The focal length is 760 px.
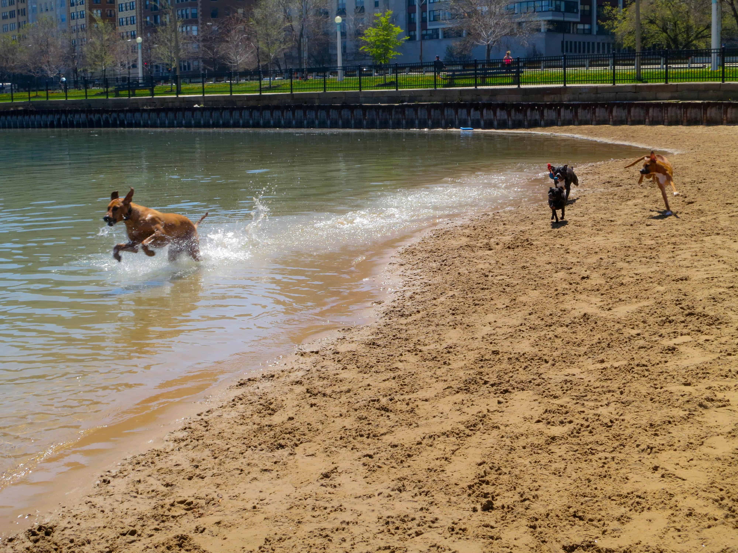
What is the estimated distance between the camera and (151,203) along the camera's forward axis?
17828 mm

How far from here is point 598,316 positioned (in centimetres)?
722

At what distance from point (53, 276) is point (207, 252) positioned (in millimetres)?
2384

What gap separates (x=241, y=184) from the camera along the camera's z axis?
70.7 feet

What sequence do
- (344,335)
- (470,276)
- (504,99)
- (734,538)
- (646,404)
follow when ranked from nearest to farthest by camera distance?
(734,538)
(646,404)
(344,335)
(470,276)
(504,99)

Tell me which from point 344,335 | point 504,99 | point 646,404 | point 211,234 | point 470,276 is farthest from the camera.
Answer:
point 504,99

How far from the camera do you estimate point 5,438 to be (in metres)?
5.56

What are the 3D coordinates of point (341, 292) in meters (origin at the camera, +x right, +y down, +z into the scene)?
(-0.34, 0.20, 9.58)

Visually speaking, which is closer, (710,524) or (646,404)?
(710,524)

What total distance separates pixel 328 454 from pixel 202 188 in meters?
16.9

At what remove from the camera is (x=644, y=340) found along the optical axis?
6.36 m

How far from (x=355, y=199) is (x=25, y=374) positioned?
453 inches

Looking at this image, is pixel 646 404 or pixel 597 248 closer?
pixel 646 404

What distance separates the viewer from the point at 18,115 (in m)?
66.4

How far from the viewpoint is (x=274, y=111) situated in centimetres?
5003

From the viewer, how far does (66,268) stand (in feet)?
36.9

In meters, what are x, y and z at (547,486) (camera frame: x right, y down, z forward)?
(0.99, 1.17, 4.26)

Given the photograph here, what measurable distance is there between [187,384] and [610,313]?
396cm

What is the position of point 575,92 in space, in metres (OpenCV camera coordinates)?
(10.41, -9.27, 38.50)

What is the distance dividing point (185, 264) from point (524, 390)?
7.04 meters

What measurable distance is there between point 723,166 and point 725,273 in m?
10.2

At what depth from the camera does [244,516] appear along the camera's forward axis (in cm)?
430
